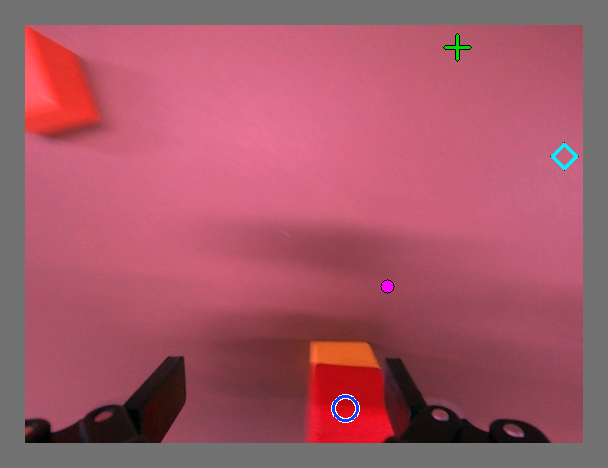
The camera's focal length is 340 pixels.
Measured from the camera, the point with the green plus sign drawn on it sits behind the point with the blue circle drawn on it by 1.4 inches.
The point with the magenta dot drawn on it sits 11.0 inches from the camera.
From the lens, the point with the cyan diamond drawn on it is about 10.3 inches away.
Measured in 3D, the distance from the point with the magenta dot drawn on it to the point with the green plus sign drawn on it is 7.4 inches.
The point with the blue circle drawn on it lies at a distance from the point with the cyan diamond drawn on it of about 9.9 inches.
